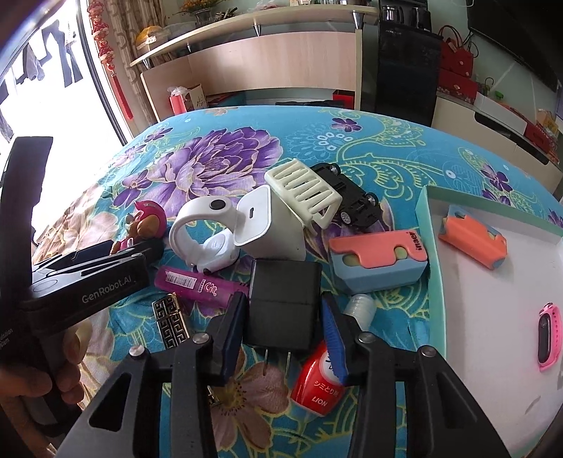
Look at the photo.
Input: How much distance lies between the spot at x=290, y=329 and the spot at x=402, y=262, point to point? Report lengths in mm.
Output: 85
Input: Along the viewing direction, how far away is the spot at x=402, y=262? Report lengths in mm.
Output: 126
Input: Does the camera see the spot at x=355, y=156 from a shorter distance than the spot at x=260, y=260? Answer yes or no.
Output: no
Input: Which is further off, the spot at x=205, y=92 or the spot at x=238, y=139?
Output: spot at x=205, y=92
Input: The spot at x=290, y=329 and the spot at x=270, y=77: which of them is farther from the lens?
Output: spot at x=270, y=77
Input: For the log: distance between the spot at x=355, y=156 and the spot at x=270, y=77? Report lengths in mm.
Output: 1331
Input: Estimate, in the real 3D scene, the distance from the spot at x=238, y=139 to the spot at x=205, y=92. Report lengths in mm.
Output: 1522
